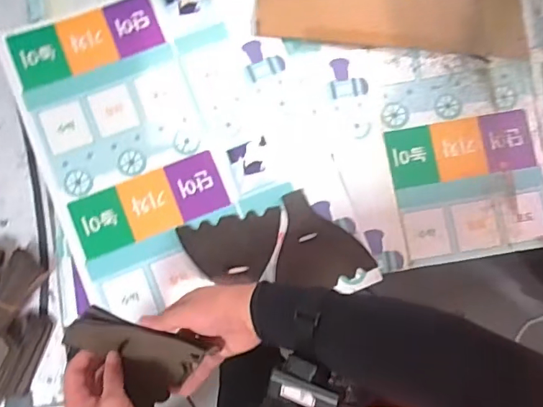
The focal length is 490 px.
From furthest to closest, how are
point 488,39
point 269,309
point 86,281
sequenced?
point 488,39 > point 86,281 > point 269,309

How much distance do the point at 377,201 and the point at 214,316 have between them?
30.9cm

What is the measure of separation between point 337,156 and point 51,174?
1.339 feet

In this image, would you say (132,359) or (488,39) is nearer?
(132,359)

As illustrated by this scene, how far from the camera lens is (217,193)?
69.6 centimetres

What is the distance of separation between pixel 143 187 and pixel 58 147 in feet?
0.437

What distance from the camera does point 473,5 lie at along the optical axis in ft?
2.399

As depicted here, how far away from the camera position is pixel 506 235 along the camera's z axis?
0.718m

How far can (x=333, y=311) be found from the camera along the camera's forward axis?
455mm

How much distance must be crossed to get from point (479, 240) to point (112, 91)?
57.6 cm

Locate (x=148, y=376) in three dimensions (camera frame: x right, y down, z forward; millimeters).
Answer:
(-147, 204, 574)

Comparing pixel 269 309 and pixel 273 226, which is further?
pixel 273 226

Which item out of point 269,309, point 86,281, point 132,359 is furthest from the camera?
point 86,281

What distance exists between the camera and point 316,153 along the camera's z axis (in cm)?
70.8

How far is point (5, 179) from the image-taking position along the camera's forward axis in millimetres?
681

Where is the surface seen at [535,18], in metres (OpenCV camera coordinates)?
(0.401, -0.282, 0.745)

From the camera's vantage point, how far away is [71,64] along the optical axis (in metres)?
0.697

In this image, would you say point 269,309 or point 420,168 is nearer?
point 269,309

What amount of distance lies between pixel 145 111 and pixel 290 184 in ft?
0.775

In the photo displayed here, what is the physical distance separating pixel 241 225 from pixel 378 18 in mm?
381

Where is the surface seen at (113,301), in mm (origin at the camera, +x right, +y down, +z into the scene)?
(-219, 135, 666)

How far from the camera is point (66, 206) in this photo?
26.49 inches

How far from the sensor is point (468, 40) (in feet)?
2.409
